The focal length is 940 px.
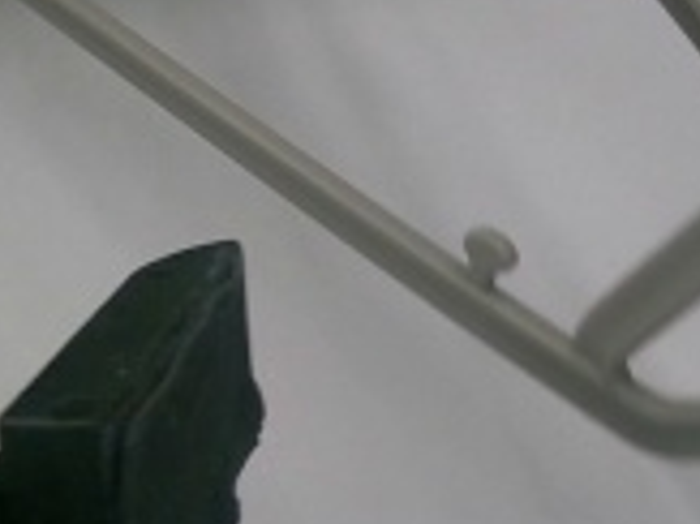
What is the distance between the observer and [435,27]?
16.26 inches

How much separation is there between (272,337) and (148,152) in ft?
0.299

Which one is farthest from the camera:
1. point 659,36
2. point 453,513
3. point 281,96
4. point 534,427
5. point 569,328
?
point 659,36

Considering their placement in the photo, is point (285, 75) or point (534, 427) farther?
point (285, 75)

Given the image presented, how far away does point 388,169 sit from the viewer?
35.2cm

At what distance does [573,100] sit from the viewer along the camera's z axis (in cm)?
39.1

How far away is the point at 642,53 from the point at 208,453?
38.5cm

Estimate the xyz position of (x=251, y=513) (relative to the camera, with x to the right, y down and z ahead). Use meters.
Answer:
(-0.026, 0.068, 0.261)

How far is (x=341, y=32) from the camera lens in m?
0.401

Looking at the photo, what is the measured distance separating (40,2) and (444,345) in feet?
0.664

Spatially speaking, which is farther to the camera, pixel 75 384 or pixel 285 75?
pixel 285 75

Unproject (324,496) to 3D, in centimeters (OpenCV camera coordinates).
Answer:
(-0.6, 6.6, 26.6)

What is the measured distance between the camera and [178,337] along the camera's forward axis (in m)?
0.080

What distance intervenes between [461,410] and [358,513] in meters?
0.047

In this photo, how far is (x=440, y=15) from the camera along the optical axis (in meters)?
0.420

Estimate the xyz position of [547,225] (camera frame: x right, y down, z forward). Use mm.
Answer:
(74, -14, 342)

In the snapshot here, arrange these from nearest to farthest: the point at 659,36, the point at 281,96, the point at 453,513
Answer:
the point at 453,513
the point at 281,96
the point at 659,36

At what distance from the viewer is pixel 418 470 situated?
10.77 inches

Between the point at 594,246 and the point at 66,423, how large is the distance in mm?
293

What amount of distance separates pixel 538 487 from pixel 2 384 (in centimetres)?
15.7

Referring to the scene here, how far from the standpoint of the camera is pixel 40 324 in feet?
0.963

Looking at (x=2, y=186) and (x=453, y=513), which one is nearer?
(x=453, y=513)

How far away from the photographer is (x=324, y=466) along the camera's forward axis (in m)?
0.272
